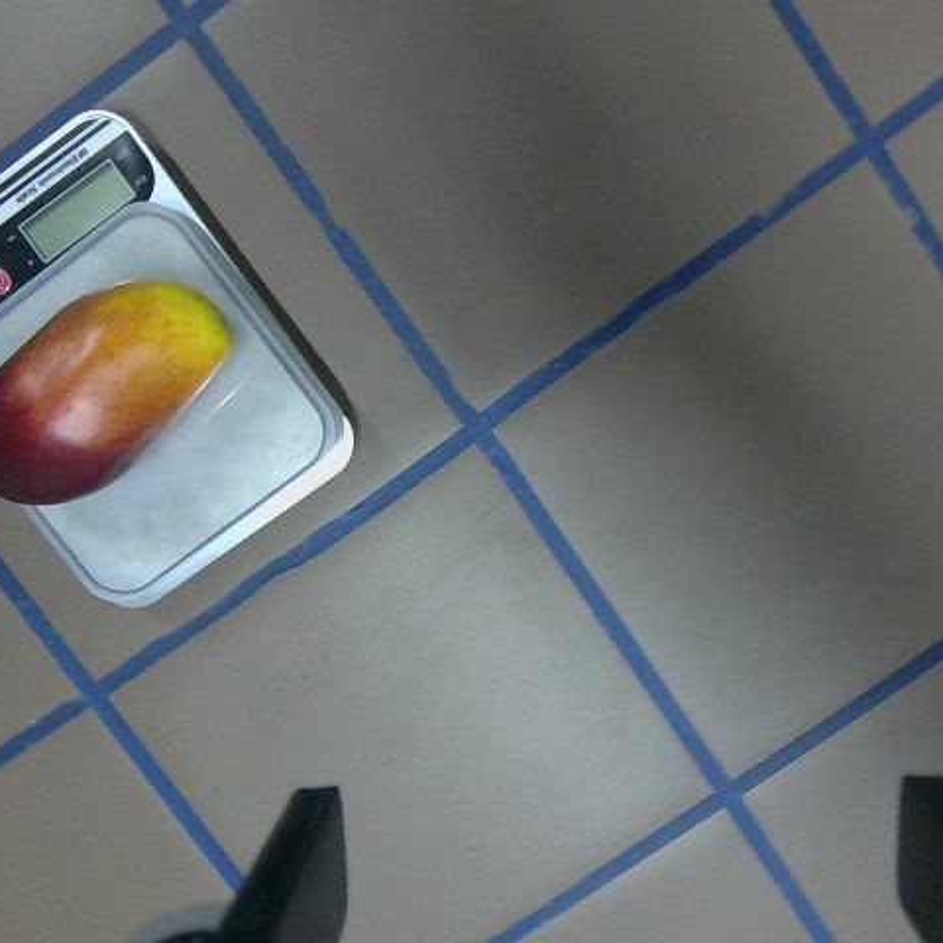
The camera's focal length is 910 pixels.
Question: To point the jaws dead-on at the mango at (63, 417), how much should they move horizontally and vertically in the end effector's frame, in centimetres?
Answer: It's 20.8 cm to the left and 5.7 cm up.

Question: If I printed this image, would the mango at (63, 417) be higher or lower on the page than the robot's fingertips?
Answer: In the image, the mango at (63, 417) appears higher than the robot's fingertips.

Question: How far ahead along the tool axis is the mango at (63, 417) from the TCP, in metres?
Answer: Roughly 0.213 m ahead of the tips.

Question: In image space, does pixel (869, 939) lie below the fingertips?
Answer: Yes.

